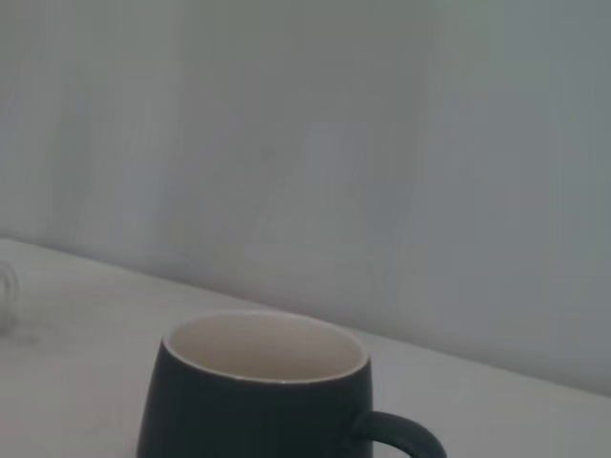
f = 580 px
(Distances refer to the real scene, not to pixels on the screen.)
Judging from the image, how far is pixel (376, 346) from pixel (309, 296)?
Roughly 8.6cm.
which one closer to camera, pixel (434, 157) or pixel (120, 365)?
Pixel (120, 365).
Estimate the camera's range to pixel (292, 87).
Roughly 54.1cm.
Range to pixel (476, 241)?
Roughly 49.6cm.
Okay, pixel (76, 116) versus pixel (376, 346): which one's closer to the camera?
Pixel (376, 346).
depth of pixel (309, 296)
Roughly 56.8cm.
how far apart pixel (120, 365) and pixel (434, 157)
Roughly 30.3cm.
